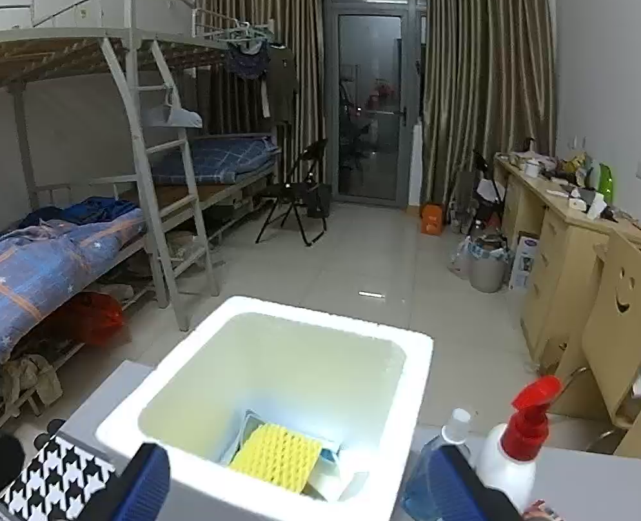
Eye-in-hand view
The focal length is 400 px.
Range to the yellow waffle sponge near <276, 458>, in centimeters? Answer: approximately 28 cm
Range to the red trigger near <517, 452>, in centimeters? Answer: approximately 19 cm
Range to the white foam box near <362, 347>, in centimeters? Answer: approximately 29 cm
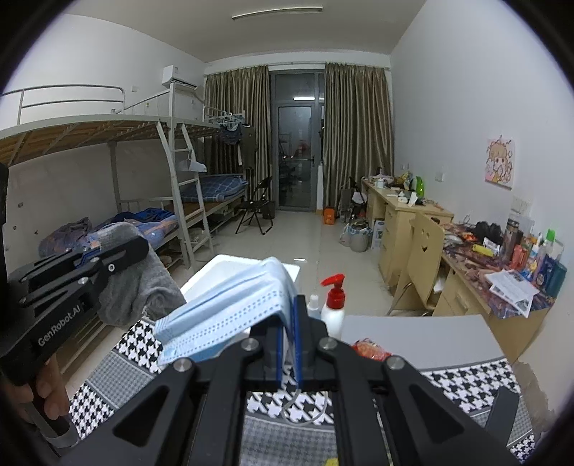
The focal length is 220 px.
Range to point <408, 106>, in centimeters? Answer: approximately 227 cm
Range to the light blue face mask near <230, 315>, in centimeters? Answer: approximately 10 cm
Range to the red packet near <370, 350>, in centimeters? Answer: approximately 37 cm
